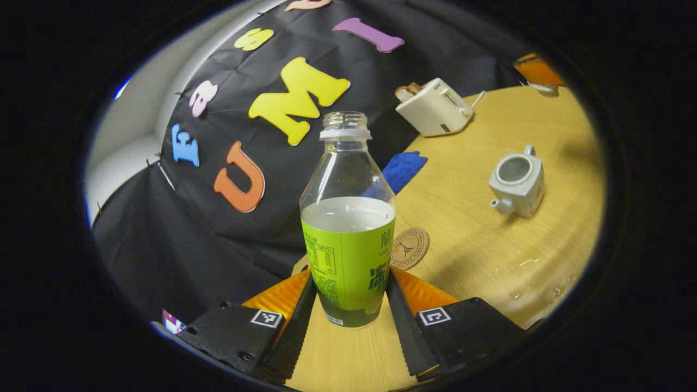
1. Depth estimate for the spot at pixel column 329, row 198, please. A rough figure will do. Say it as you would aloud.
nine centimetres
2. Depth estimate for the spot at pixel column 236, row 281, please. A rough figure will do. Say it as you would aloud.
sixty centimetres
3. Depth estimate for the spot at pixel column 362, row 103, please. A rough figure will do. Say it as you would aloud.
fifty centimetres
